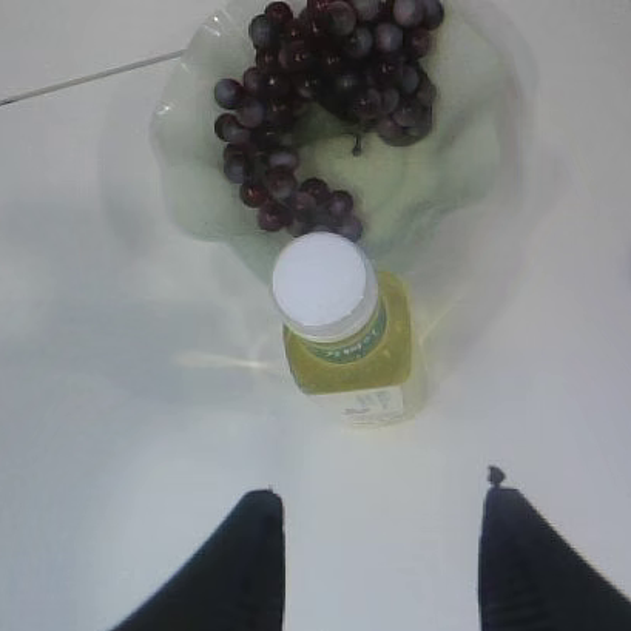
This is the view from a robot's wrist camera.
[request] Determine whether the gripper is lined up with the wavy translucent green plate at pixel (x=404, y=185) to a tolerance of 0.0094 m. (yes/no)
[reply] No.
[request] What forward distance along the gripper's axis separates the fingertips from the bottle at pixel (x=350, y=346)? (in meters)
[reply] ~0.193 m.
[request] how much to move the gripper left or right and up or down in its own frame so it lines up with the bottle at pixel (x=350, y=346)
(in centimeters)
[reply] Left 1.0 cm; down 4.1 cm.
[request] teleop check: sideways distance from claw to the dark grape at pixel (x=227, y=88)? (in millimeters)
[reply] Left 93 mm.
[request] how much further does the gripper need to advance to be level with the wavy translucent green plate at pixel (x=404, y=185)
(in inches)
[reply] ~16.4 in.
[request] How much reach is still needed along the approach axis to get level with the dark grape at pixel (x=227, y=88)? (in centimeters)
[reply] ~40.5 cm.
